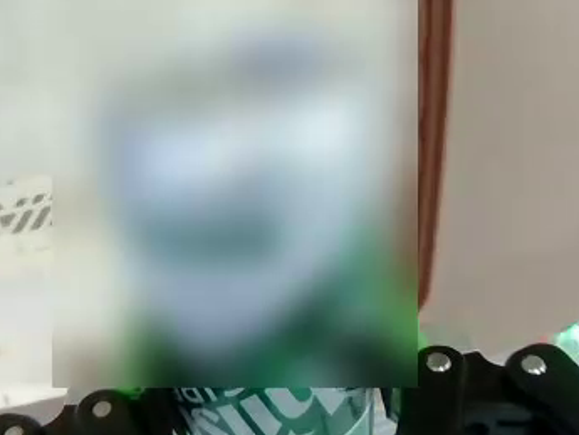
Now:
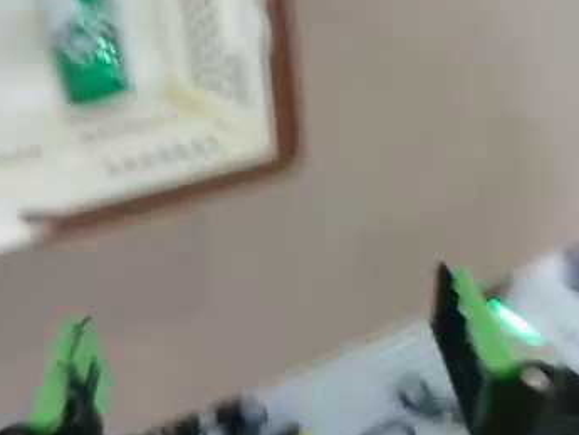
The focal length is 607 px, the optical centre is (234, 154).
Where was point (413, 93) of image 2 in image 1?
[542, 130]
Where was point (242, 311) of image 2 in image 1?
hidden
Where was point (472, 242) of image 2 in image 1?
[567, 282]
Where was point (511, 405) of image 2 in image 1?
on the gripper
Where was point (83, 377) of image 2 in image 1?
on the gripper
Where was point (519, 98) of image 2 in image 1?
out of view
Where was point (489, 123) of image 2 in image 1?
out of view
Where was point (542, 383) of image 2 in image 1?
on the gripper
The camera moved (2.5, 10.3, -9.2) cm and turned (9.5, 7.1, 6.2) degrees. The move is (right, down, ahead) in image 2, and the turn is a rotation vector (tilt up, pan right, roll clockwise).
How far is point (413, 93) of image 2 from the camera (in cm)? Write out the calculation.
Same point in image 1: (542, 130)
Lens distortion: too large to triangulate
Depth by eye ≈ 62.6 cm
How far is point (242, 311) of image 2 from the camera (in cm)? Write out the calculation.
Same point in image 1: hidden, so can't triangulate
Depth by eye ≈ 61.3 cm
